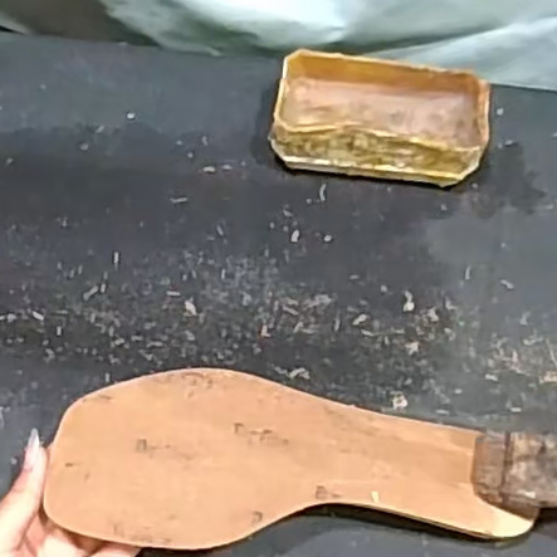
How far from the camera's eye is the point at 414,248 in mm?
521

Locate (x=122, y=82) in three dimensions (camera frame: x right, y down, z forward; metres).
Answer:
(-0.108, -0.134, 0.551)

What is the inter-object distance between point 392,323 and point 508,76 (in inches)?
16.17

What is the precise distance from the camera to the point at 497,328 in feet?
1.67

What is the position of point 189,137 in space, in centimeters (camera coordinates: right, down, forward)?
(-6.0, -9.2, 53.3)

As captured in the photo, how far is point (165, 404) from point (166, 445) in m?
0.02

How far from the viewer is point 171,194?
525 millimetres

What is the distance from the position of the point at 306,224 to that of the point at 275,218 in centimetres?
2.0

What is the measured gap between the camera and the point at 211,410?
1.299ft

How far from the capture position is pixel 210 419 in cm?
39.4

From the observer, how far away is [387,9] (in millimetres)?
754

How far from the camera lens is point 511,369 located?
50.0 centimetres

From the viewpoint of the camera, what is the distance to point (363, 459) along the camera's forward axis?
405 mm

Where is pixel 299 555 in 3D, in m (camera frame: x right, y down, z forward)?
(0.010, 0.142, 0.416)

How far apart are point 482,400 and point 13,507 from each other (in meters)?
0.26

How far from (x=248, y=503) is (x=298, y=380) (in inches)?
4.01

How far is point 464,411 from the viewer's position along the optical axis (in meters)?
0.46
